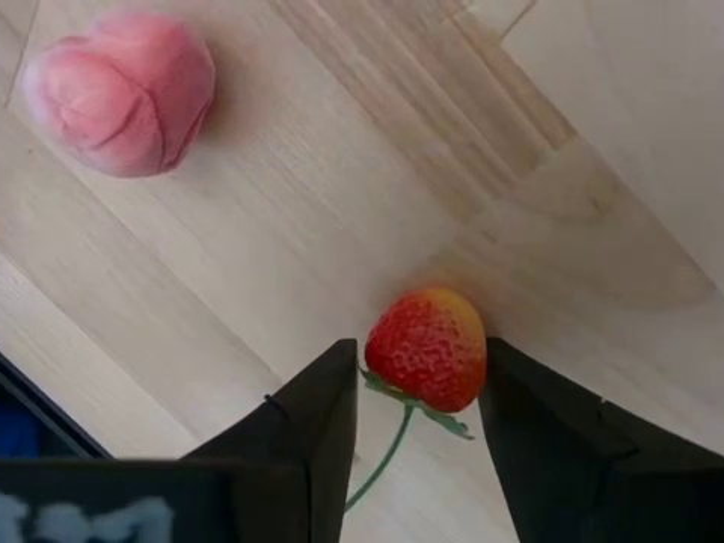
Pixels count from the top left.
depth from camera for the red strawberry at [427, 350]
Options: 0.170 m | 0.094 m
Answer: 0.094 m
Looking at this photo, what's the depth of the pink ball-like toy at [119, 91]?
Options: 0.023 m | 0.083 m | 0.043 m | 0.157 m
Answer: 0.083 m
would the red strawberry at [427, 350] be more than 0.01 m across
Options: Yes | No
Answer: Yes
